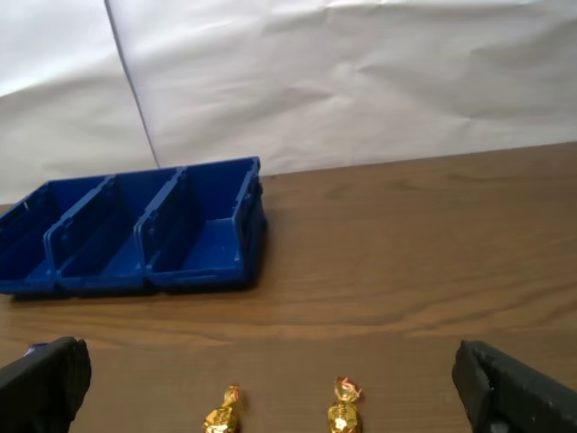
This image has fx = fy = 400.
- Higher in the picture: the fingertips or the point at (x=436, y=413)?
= the fingertips
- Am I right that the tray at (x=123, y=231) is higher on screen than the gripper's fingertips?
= yes
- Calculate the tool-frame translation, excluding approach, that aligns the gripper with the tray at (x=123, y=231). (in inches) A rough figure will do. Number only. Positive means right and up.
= -8, -7
